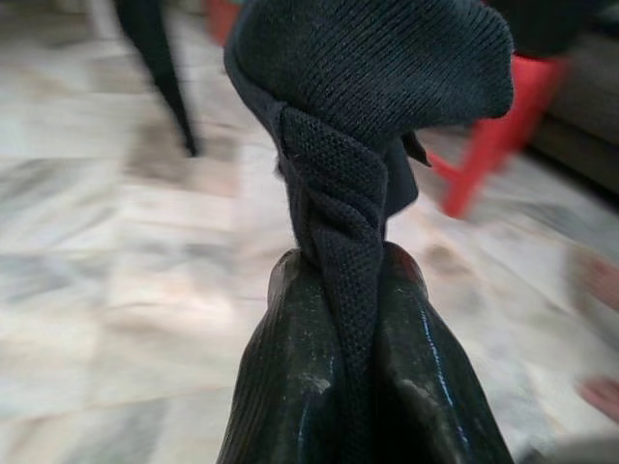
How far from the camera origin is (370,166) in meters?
0.07

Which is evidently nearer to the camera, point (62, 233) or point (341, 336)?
point (341, 336)

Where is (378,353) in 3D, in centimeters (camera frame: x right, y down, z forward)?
(1.0, 1.9, 6.1)

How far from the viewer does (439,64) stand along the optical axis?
68mm

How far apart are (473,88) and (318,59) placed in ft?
0.10

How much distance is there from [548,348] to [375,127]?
3.419 ft

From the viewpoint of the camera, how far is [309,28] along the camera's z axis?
2.58 inches

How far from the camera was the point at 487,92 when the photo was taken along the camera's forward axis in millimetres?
74

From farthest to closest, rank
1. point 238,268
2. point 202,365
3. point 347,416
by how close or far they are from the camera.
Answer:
point 238,268, point 202,365, point 347,416

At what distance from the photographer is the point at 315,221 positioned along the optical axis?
0.230 feet

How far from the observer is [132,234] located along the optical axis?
92.8cm

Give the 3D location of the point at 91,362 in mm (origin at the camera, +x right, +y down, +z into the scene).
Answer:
(-442, 260, 772)

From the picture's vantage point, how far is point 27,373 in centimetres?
75.2

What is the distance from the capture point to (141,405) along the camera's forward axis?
2.436 feet

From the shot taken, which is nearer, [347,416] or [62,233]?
[347,416]

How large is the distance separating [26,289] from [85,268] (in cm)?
11.9

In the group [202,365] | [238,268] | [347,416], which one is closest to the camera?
[347,416]

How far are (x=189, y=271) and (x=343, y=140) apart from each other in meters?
0.88

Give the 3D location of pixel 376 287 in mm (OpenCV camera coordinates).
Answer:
(11, 9, 67)

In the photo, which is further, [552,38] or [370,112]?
[552,38]

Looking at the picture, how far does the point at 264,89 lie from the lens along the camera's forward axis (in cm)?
7.4

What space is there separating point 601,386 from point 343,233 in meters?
1.08

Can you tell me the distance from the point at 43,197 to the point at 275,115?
1112 millimetres
